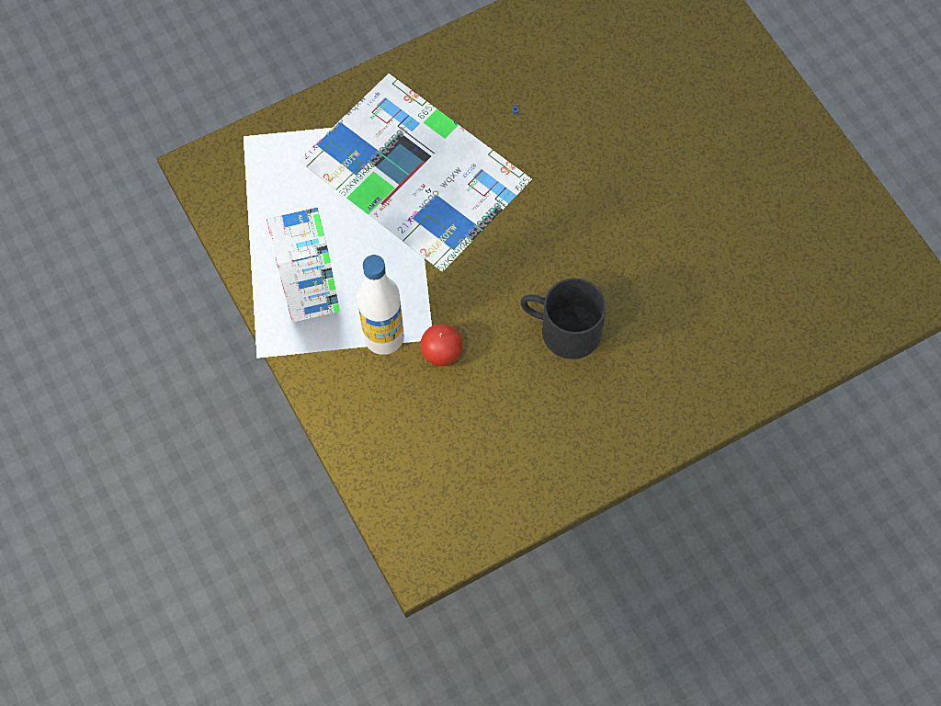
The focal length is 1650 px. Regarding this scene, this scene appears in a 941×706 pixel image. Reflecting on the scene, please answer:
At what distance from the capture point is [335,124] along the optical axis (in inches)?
101.55

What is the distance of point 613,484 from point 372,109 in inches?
28.26

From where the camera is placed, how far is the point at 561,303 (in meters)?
2.431

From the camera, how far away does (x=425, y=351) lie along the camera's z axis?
2.375m

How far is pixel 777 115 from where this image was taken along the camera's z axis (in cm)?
257.8

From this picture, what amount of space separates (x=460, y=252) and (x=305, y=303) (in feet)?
0.836

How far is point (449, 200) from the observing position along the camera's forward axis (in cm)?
252.2

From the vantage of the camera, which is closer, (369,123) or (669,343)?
(669,343)

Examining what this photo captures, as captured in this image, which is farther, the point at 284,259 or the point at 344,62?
the point at 344,62

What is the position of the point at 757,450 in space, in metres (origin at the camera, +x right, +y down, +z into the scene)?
(0.542, 0.185, 3.115)

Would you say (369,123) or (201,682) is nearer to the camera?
(369,123)

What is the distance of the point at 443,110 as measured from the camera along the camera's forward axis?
258.8 cm

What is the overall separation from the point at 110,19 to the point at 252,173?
116.0 centimetres

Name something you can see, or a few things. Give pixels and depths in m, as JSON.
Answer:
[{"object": "box", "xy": [303, 264], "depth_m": 2.287}, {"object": "mug", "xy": [570, 317], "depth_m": 2.436}]

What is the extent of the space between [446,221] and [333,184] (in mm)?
186

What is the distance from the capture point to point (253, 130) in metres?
2.577

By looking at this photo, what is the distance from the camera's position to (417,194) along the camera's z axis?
8.291 ft

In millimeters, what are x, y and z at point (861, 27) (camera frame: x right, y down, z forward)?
(830, -691, 3501)
